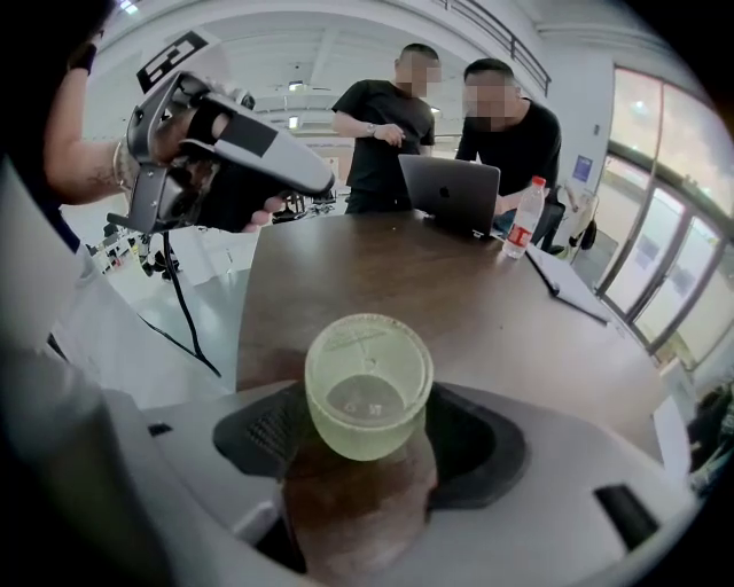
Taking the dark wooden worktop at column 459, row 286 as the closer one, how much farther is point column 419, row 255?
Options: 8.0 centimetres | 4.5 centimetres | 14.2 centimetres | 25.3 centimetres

8.0 centimetres

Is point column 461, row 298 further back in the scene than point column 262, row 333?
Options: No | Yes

Yes

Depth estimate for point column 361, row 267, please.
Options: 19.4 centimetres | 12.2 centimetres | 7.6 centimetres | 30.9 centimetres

30.9 centimetres

